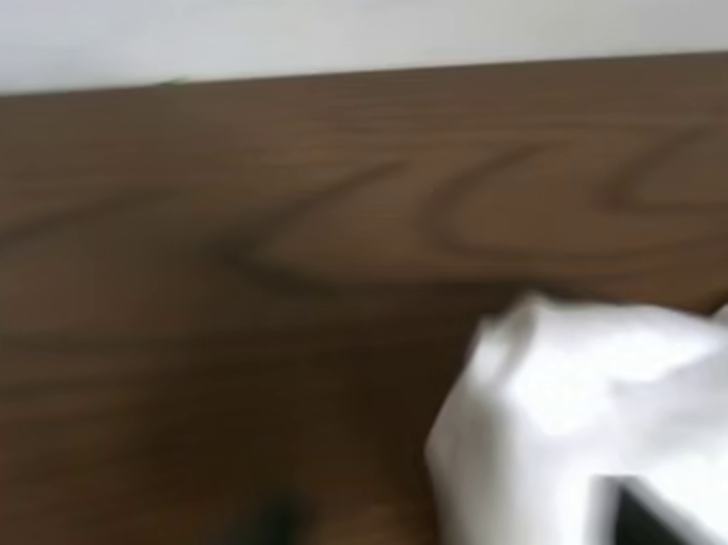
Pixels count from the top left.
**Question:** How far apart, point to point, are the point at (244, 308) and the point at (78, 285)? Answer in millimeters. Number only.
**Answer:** 63

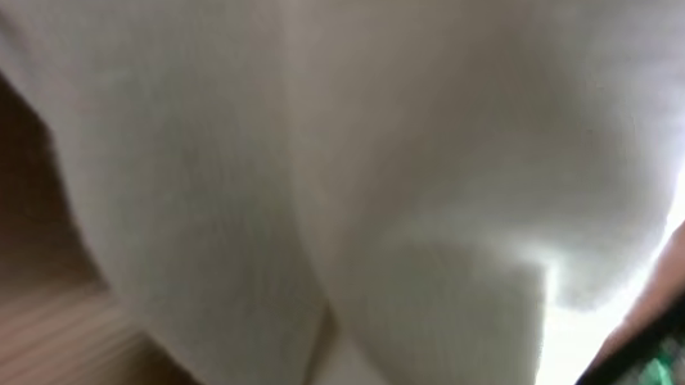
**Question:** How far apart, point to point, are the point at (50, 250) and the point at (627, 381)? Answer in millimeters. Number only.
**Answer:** 407

